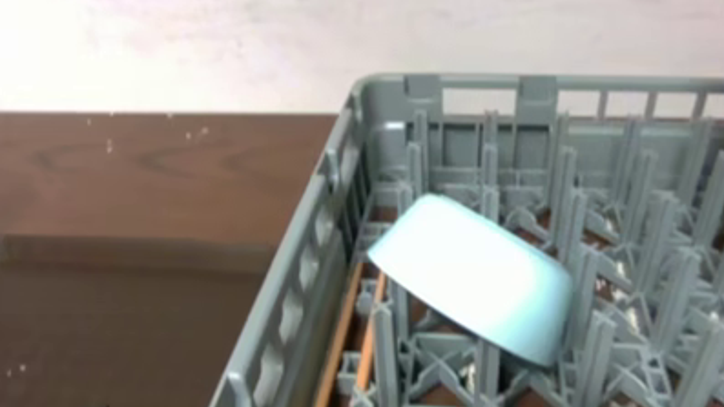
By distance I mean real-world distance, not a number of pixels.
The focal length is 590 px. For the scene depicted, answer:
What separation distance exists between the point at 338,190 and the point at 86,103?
447 mm

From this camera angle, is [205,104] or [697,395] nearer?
[697,395]

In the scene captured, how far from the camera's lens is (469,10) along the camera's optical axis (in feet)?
1.929

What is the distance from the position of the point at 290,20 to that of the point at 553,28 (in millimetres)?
266

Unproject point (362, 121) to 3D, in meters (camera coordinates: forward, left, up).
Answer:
(0.485, -0.002, 0.066)

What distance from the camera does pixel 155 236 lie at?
0.508 meters

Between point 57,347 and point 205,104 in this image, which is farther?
point 205,104

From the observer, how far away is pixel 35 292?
17.93 inches

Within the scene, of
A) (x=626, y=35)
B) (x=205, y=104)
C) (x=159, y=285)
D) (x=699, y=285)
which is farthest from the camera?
(x=205, y=104)

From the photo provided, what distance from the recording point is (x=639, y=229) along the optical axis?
0.416 meters

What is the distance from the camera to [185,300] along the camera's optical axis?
17.10 inches

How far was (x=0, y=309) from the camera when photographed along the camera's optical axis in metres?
0.443

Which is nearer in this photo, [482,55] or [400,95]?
[400,95]

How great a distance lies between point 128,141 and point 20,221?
14.8 centimetres

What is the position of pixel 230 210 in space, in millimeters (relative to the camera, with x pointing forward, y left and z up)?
(531, 113, -7)

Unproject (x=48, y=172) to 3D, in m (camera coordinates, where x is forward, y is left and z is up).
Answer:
(0.611, 0.304, 0.029)

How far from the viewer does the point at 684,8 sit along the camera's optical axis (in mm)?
551

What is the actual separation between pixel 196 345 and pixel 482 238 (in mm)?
217

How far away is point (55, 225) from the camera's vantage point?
20.97 inches

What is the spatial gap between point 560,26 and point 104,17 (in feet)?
1.549

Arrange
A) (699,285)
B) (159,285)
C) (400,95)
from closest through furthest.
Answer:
(699,285) < (159,285) < (400,95)

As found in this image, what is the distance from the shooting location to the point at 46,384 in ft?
1.249

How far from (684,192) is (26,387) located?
48.5 cm
